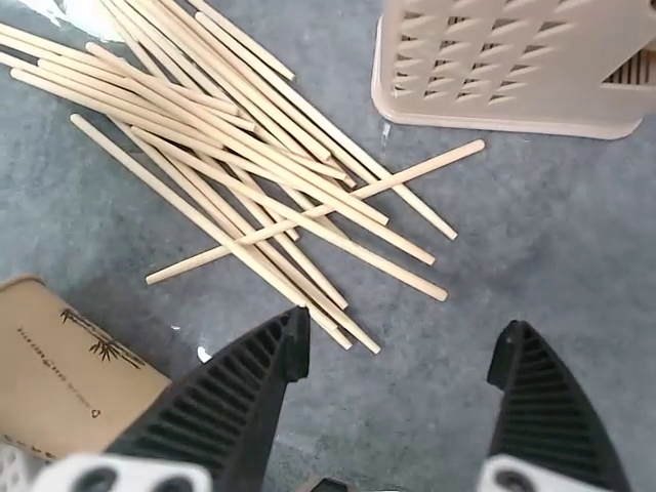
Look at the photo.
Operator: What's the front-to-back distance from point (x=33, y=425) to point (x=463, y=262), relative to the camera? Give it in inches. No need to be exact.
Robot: About 2 inches
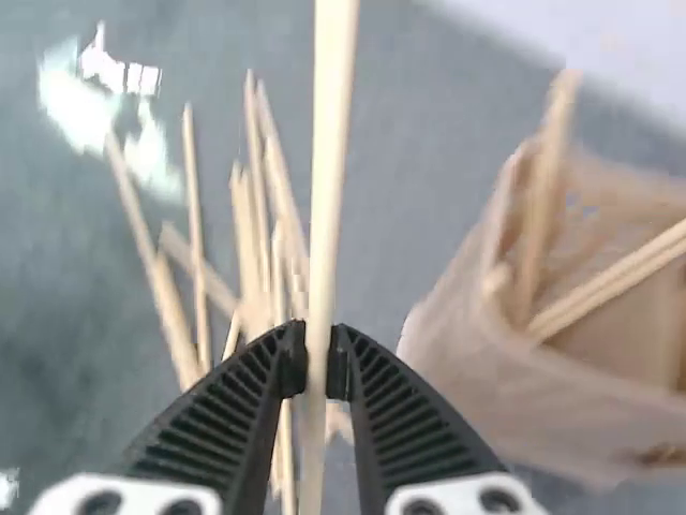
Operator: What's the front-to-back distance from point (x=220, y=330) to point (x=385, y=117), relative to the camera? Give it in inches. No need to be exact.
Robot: About 3 inches
